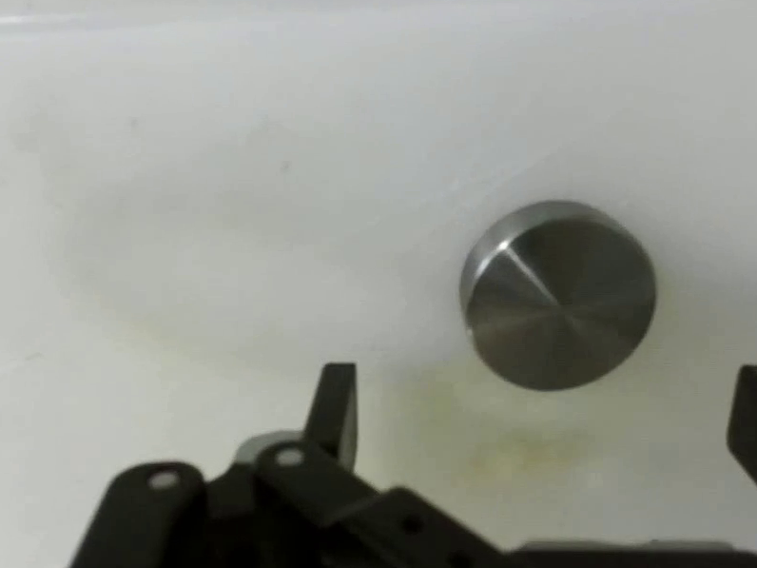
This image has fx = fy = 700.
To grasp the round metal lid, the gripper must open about 4.5 centimetres.
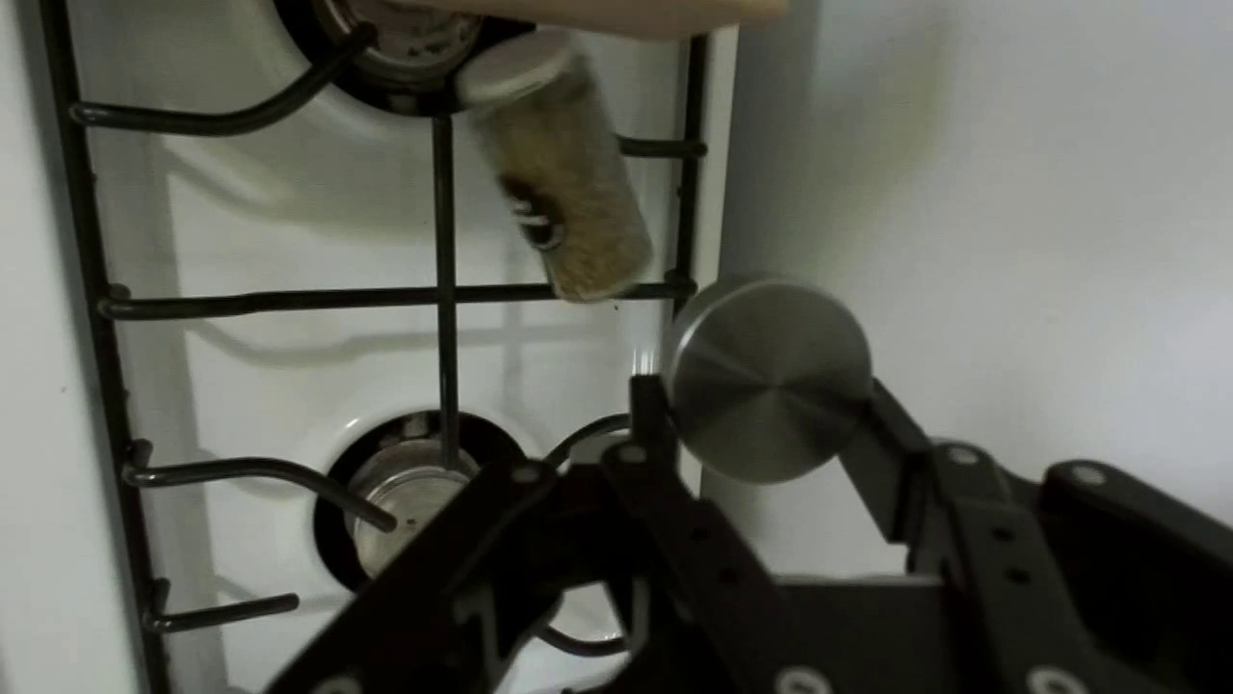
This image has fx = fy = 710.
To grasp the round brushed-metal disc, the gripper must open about 4.4 centimetres.
